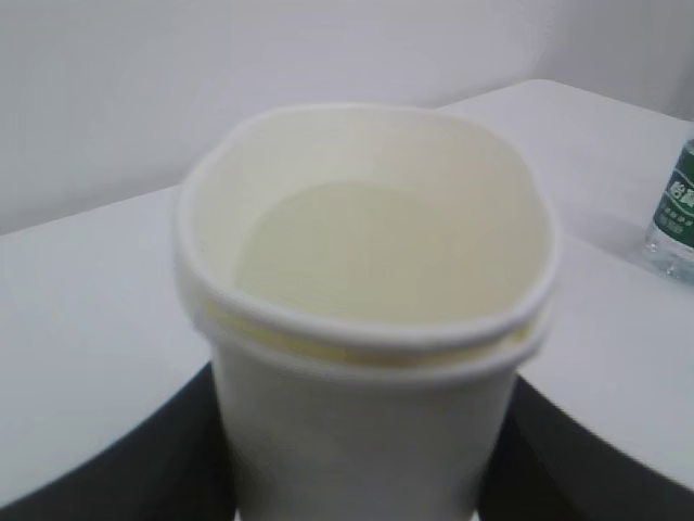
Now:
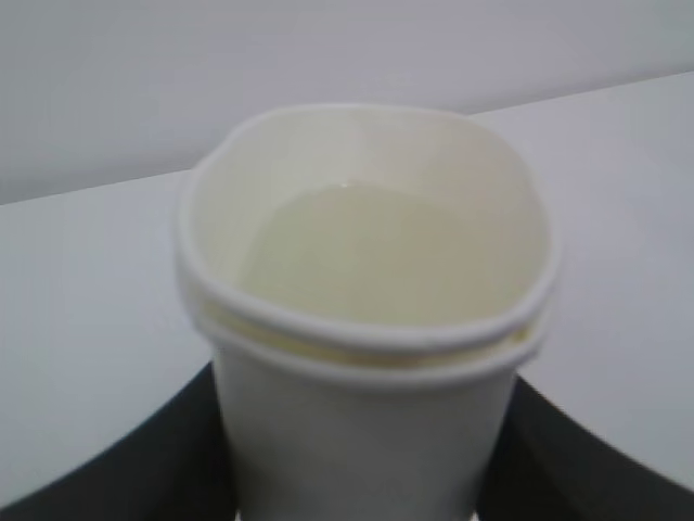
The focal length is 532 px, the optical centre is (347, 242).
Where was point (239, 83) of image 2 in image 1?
[20, 135]
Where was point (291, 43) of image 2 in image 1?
[81, 87]
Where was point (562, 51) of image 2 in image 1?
[381, 78]
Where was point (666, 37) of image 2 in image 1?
[474, 58]
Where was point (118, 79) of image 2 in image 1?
out of view
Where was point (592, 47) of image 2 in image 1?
[409, 72]
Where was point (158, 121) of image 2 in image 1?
out of view
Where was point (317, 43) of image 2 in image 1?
[114, 85]
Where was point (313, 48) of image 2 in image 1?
[111, 90]
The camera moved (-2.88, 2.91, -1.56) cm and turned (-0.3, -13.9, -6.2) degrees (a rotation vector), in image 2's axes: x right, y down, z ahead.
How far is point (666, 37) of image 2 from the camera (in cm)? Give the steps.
Match in image 1: (474, 58)
Lens distortion: small
With the camera's turn undone = (474, 58) rotated by (0.3, 13.9, 6.2) degrees = (644, 60)
Shift in y = 60 − 37 = 23 px
Pixels from centre = 60 − 242 = -182 px
Depth = (focal length × move down − pixels from centre × move ahead) / shift = (532 × 2.91 − (-182) × (-1.56)) / 23 = (1548.12 − 283.92) / 23 = 1264.2 / 23 = 55.0 cm
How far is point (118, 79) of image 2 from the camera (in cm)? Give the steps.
Match in image 1: out of view, so can't triangulate
Depth ≈ 33.5 cm
